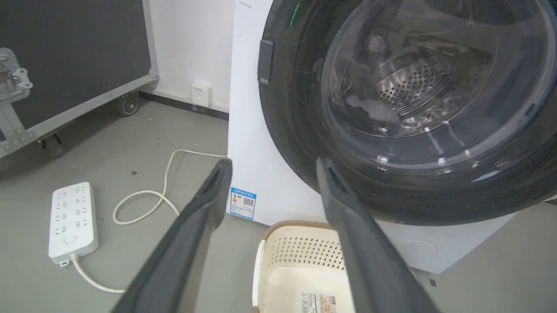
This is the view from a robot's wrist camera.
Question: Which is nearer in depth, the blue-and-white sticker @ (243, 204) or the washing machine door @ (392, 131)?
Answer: the washing machine door

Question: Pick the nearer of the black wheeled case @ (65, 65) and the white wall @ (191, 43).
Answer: the black wheeled case

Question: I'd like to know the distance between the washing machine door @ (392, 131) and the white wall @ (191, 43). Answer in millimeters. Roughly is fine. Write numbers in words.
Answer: nine hundred thirteen millimetres

